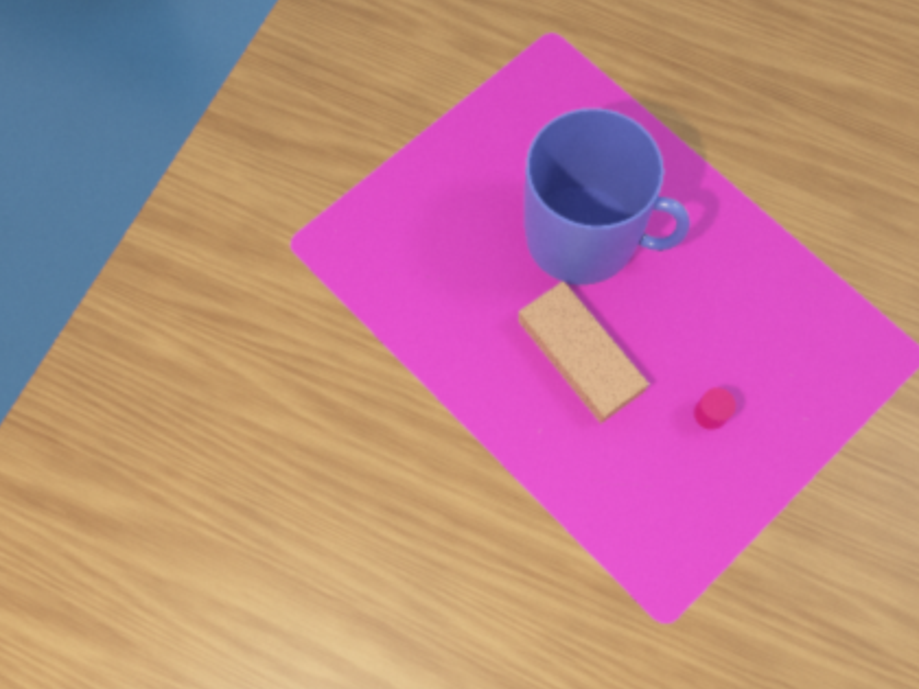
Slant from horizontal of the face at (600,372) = 0°
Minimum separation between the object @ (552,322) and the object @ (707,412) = 0.04 m
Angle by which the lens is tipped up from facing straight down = 21°
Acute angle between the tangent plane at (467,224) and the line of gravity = 90°
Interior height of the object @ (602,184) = 0.09 m
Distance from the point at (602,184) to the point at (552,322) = 0.13 m
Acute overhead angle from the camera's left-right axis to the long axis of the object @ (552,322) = 54°
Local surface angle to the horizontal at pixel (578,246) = 89°
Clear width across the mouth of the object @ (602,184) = 0.09 m
